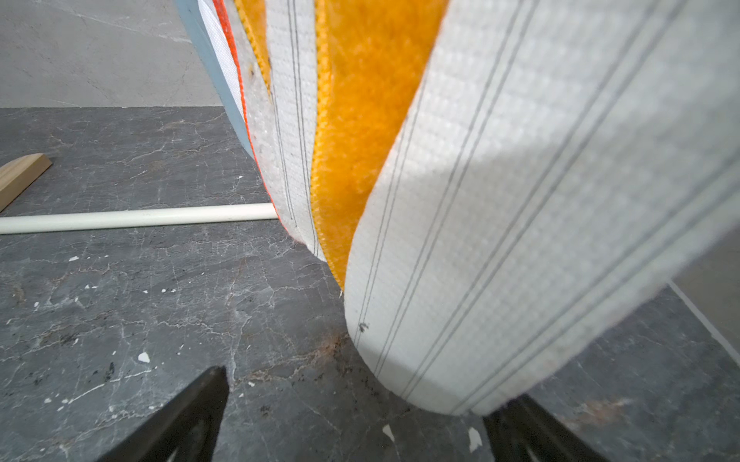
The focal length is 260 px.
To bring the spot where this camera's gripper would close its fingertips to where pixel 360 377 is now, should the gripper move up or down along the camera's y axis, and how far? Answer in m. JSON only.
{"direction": "down", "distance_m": 0.036}

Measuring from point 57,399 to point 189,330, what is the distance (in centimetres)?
7.5

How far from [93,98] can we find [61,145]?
0.102 meters

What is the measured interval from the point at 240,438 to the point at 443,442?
0.372ft

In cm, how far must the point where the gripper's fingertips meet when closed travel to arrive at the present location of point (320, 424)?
7.8

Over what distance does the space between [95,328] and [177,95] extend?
33.3 cm

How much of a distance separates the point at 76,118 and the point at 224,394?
49.4 centimetres

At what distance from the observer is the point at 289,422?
14.9 cm

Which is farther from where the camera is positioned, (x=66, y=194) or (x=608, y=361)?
(x=66, y=194)

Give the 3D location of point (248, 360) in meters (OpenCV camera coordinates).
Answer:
(-0.070, 0.079, 0.169)

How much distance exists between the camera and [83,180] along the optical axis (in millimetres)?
285

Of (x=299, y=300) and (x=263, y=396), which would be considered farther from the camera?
(x=299, y=300)

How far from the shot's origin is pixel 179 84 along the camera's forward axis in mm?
377

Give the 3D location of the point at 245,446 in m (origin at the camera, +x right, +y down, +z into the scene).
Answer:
(-0.061, 0.111, 0.142)

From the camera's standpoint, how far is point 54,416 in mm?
150

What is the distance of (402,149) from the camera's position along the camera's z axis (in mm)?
56

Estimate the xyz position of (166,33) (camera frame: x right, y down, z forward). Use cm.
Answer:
(-25.1, -24.5, 34.2)

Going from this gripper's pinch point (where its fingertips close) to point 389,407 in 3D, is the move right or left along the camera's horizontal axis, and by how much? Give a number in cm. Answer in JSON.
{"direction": "right", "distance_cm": 1.9}

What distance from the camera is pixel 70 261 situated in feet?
0.716

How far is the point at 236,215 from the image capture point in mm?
245

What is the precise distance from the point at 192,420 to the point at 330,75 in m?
0.093

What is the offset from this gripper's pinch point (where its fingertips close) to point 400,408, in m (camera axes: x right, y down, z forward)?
(0.025, 0.048, 0.058)

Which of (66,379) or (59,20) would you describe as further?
(59,20)

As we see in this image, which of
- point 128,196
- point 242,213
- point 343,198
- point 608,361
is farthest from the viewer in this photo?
point 128,196

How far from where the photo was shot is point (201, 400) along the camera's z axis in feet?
0.258

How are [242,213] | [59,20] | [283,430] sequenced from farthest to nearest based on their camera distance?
[59,20] → [242,213] → [283,430]

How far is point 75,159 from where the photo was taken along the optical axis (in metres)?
0.309
